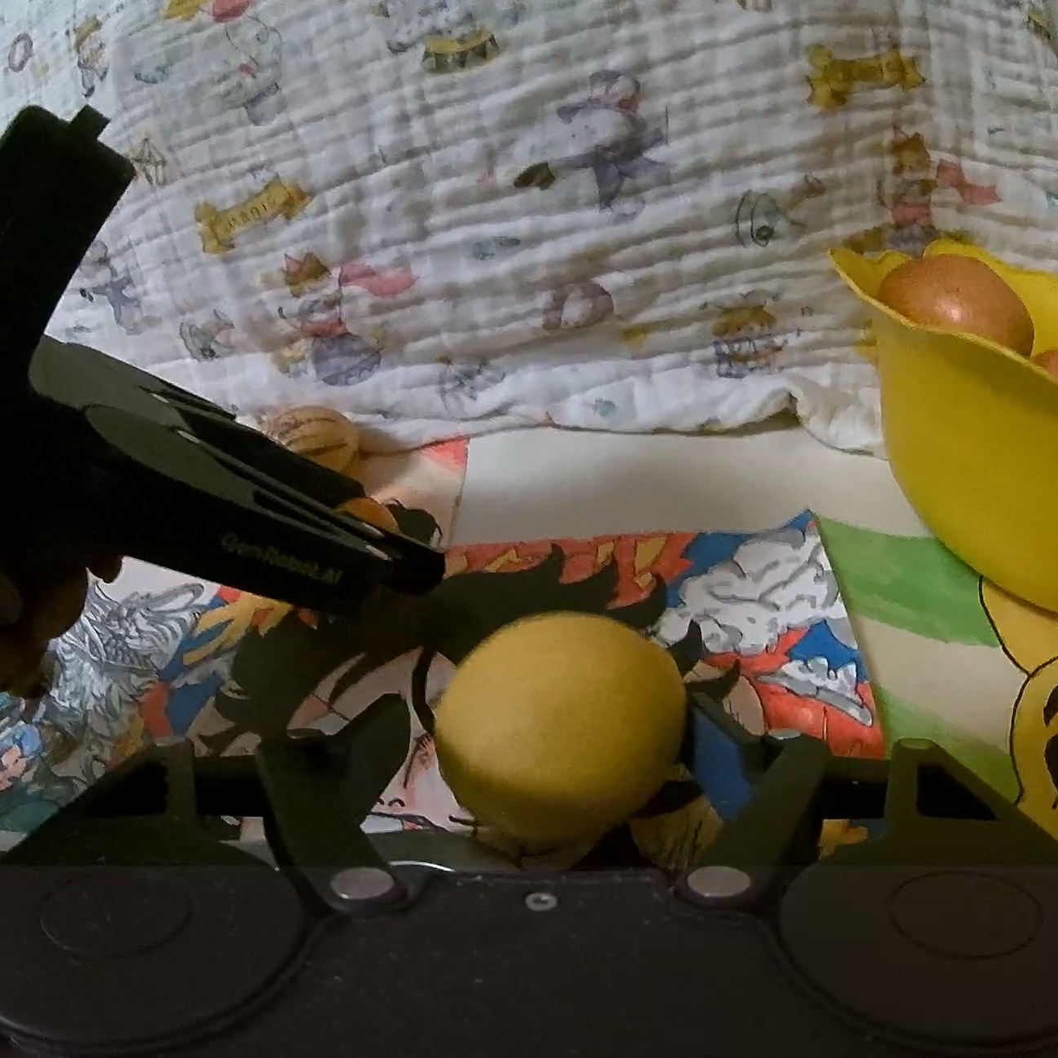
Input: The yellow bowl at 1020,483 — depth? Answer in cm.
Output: roughly 14.1 centimeters
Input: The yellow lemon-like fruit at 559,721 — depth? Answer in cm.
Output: roughly 11.6 centimeters
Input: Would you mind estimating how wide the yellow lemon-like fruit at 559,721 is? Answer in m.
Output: roughly 0.050 meters
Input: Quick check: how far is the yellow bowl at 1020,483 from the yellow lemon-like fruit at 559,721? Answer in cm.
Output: roughly 15.4 centimeters
